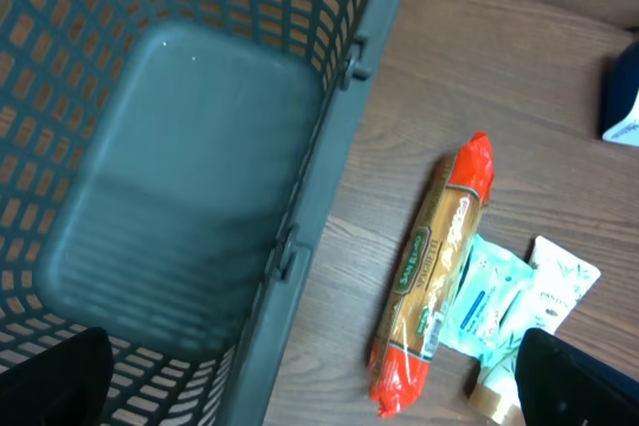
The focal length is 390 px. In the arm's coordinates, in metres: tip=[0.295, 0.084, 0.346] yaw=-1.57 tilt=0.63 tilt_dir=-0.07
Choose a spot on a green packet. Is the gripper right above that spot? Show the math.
Green packet: pixel (497, 276)
Where the gripper would land: (291, 296)
Gap right in the image ~ 0.227 m
Gap up in the image ~ 0.025 m
Image right, in the arm's axes = (cos(yaw), sin(yaw)) = (cos(-1.57), sin(-1.57)) = (0.001, -1.000)
Image up, in the arm's axes = (-sin(yaw), cos(yaw)) = (1.000, 0.001)
Move = gap right * image right + gap up * image up = 0.227 * (0.001, -1.000) + 0.025 * (1.000, 0.001) = (0.025, -0.227) m
Target = tip + move = (0.295, 0.084) + (0.025, -0.227) = (0.320, -0.143) m
Length of the move = sqrt(0.025**2 + (-0.227)**2) = 0.228 m
Lined up (within 0.02 m)? 0.228 >= 0.02, so no
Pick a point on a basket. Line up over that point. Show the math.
Basket: pixel (144, 122)
Where the gripper would land: (291, 296)
Gap right in the image ~ -0.173 m
Gap up in the image ~ 0.194 m
Image right, in the arm's axes = (cos(yaw), sin(yaw)) = (cos(-1.57), sin(-1.57)) = (0.001, -1.000)
Image up, in the arm's axes = (-sin(yaw), cos(yaw)) = (1.000, 0.001)
Move = gap right * image right + gap up * image up = -0.173 * (0.001, -1.000) + 0.194 * (1.000, 0.001) = (0.194, 0.173) m
Target = tip + move = (0.295, 0.084) + (0.194, 0.173) = (0.489, 0.257) m
Length of the move = sqrt(0.194**2 + 0.173**2) = 0.260 m
Lined up already (within 0.02 m)? 0.260 >= 0.02, so no
